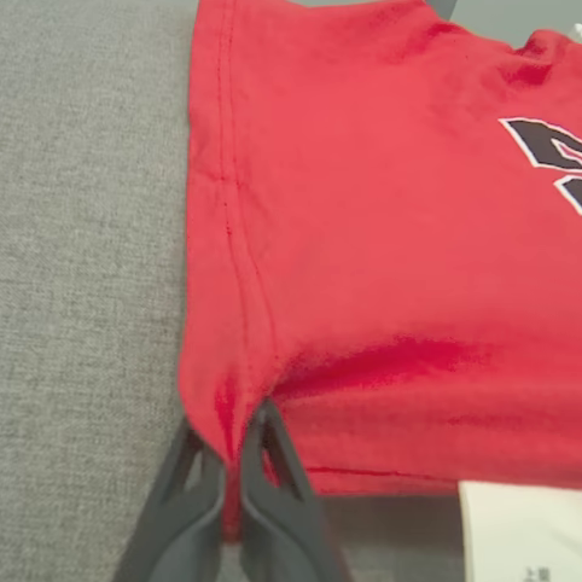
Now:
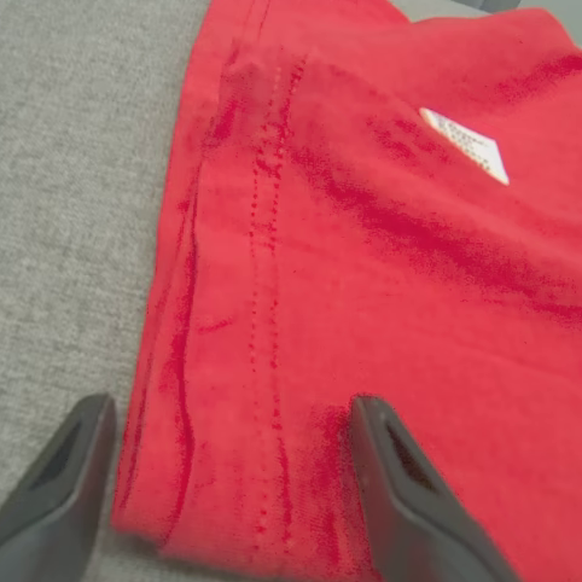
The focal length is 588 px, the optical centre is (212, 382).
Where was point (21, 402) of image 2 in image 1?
[86, 307]
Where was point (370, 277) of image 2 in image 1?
[308, 221]
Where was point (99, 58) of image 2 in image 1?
[103, 101]
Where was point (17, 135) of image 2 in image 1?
[56, 156]
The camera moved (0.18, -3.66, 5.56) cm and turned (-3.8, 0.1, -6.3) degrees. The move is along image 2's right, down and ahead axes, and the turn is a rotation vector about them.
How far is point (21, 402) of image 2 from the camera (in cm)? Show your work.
Match in image 1: (86, 307)
Lens distortion: small
With the camera's turn undone = (86, 307) rotated by (3.8, -0.1, 6.3) degrees = (95, 253)
Parallax in y = 253 - 402 = -149 px
Pixels from centre = 253 - 382 = -129 px
Depth = (focal length * move down - pixels from centre * move ahead) / parallax = (588 * (-3.66) - (-129) * 5.56) / (-149) = (-2152.08 - (-717.24)) / (-149) = -1434.84 / (-149) = 9.6 cm
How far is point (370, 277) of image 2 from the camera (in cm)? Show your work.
Match in image 1: (308, 221)
Lens distortion: small
With the camera's turn undone = (308, 221) rotated by (3.8, -0.1, 6.3) degrees = (328, 190)
Parallax in y = 190 - 277 = -87 px
Pixels from centre = 190 - 382 = -192 px
Depth = (focal length * move down - pixels from centre * move ahead) / parallax = (588 * (-3.66) - (-192) * 5.56) / (-87) = (-2152.08 - (-1067.52)) / (-87) = -1084.56 / (-87) = 12.5 cm
